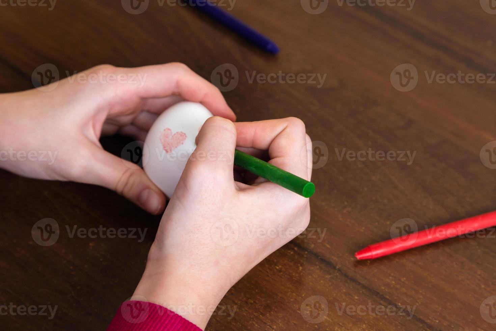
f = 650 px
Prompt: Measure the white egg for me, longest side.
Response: 2.0 inches.

